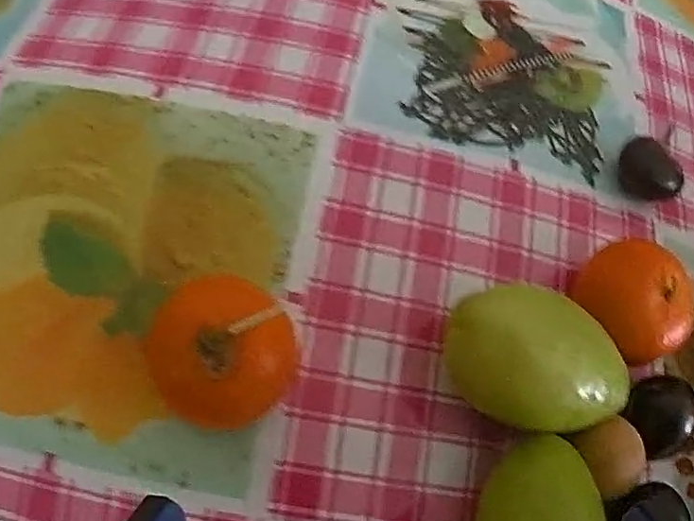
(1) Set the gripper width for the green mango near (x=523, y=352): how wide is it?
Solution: 3.8 centimeters
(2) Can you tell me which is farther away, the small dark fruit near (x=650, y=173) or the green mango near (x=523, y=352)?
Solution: the small dark fruit
